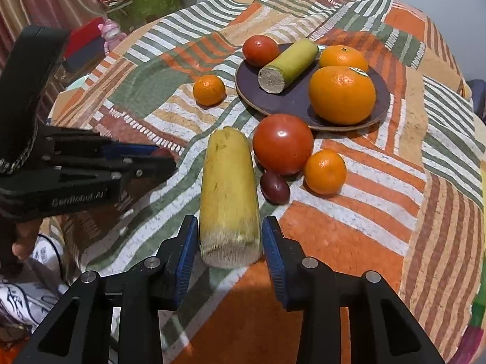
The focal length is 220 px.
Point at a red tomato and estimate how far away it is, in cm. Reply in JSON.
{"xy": [283, 141], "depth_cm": 15.3}
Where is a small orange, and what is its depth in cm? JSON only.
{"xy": [324, 169], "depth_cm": 14.7}
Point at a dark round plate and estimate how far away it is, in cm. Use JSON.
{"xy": [293, 100], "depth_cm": 22.7}
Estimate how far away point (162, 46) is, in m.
0.351
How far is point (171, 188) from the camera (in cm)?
17.6
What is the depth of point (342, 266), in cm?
12.3
